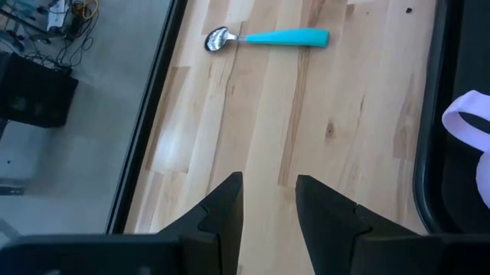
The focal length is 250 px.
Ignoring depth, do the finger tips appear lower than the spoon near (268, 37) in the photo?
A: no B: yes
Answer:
B
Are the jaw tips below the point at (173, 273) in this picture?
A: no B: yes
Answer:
A
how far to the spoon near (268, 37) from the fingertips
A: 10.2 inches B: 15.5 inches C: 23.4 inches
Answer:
A
